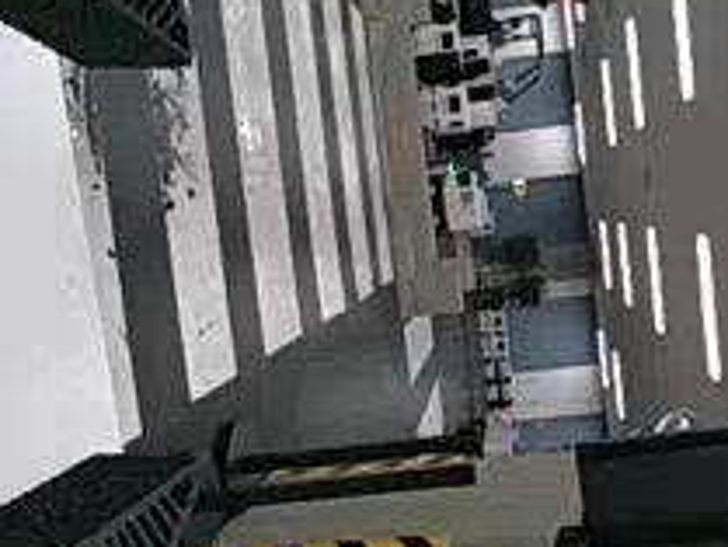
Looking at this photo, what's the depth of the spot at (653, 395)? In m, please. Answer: 9.230 meters
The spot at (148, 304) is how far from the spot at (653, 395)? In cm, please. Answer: 824.5 centimeters
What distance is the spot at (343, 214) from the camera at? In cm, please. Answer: 495.0 centimeters
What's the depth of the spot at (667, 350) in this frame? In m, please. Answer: 8.149 meters
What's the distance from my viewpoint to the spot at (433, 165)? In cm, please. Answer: 950.9 centimeters
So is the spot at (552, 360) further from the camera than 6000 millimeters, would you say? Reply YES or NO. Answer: YES
